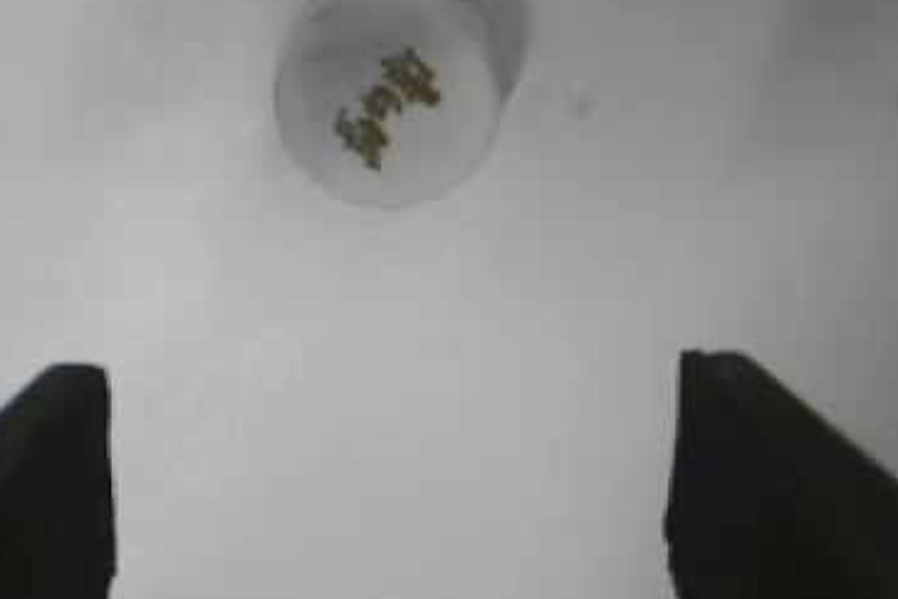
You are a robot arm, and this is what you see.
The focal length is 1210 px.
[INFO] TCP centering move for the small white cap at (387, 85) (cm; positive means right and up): 0.0, 2.7
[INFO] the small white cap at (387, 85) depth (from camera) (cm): 14.1
